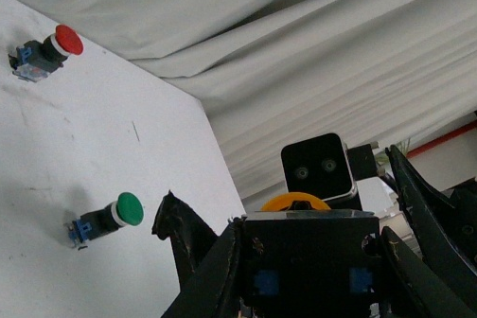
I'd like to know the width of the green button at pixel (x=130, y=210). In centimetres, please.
I'd say 2.9 centimeters.
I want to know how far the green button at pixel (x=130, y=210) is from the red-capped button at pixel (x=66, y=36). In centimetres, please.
Just about 21.4 centimeters.
